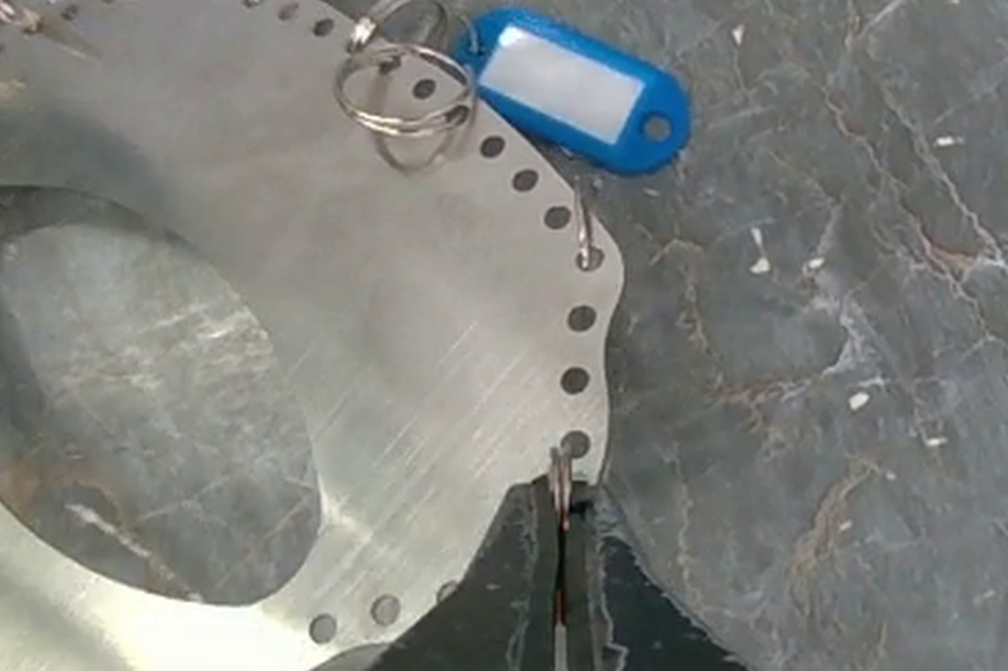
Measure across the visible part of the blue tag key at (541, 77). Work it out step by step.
Physical size ≈ 4.9 cm
Opposite edges: (463, 41), (686, 144)
Size in the image = √((686 - 463)² + (144 - 41)²) = 246 px
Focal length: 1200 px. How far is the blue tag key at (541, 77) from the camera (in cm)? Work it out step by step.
Depth = focal length × physical size / size in the image = 1200 × 4.9 / 246 = 23.9 cm
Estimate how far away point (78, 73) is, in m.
0.231
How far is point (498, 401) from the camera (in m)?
0.197
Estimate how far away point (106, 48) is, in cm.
23.0
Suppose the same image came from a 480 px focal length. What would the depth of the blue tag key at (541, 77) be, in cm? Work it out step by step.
Depth = focal length × physical size / size in the image = 480 × 4.9 / 246 = 9.6 cm
